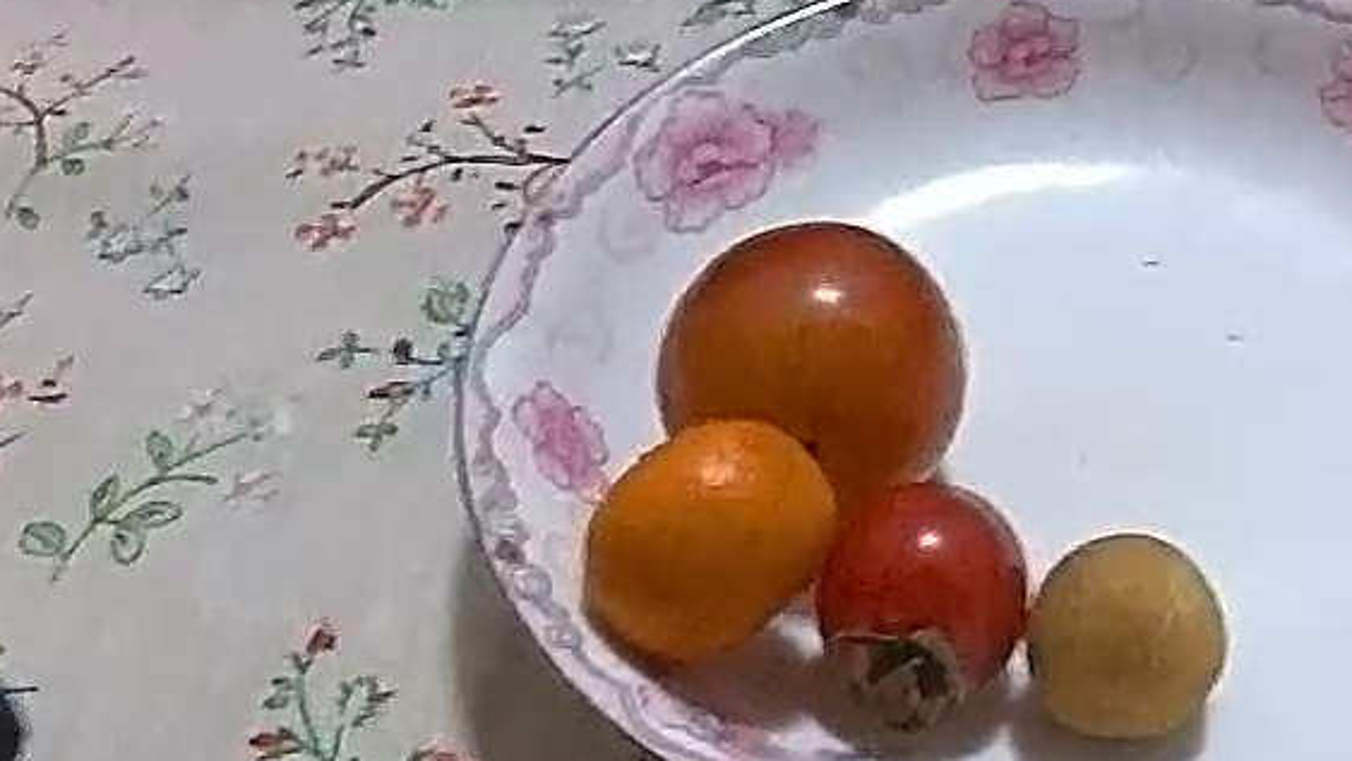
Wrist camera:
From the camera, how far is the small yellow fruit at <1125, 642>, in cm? 21.6 centimeters
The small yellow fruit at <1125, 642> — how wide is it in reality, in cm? 2.5 centimeters
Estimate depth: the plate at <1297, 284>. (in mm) 276 millimeters
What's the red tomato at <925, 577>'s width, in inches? 1.1 inches
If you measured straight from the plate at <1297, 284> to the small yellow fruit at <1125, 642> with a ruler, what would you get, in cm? 9.3 centimeters
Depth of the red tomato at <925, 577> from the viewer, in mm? 218 millimeters
